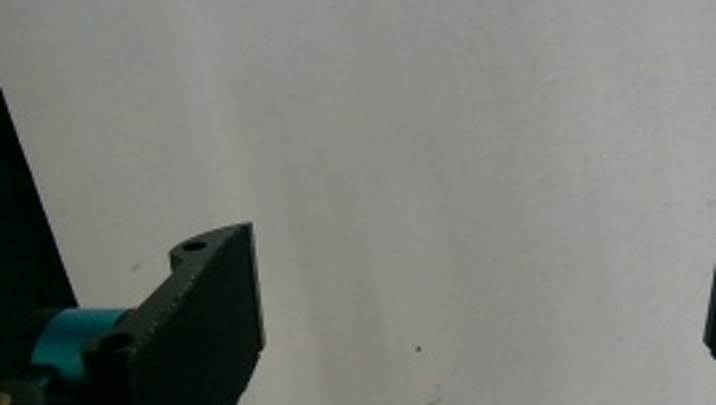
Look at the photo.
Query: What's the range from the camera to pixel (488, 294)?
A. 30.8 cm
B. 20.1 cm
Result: B
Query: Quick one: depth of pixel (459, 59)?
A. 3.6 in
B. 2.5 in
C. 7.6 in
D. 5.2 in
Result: C
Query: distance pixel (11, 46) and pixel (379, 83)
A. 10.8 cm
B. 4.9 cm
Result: A
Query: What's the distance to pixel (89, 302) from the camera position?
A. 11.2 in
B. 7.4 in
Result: B
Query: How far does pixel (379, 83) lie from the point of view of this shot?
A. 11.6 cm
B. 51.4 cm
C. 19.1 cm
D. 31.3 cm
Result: C
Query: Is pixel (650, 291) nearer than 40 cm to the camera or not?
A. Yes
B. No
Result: A
